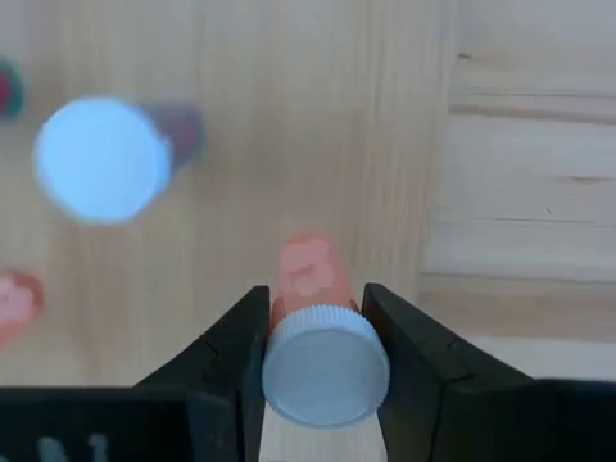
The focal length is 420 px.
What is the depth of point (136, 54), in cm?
14.4
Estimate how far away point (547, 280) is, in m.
0.211
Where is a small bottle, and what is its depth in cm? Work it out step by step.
Pixel: (325, 371)
Endpoints: (272, 324), (378, 341)
Apparent size = √((378 − 272)² + (341 − 324)²) = 107 px
True size ≈ 2.1 cm
Distance = focal length × true size / apparent size = 420 × 2.1 / 107 = 8.2 cm
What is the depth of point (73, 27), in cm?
14.3
